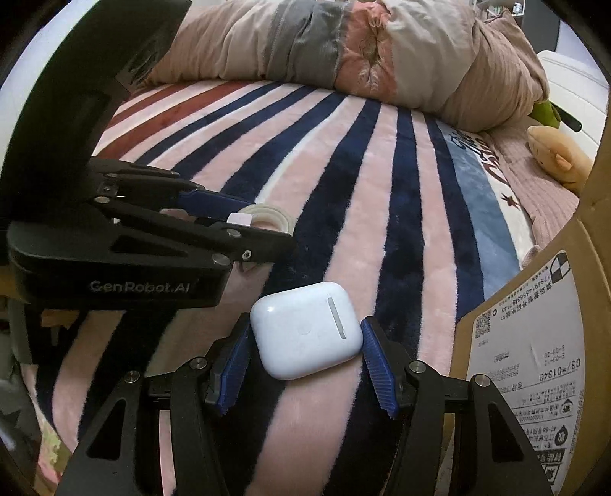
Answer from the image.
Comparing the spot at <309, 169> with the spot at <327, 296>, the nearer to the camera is the spot at <327, 296>.
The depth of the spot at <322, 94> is three hundred eighty-four millimetres.
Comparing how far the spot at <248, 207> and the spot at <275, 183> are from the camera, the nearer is the spot at <248, 207>.
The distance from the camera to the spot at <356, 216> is one hundred seventy-six millimetres.
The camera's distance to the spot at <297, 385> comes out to one hundred four millimetres.
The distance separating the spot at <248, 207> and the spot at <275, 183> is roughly forty-three millimetres.
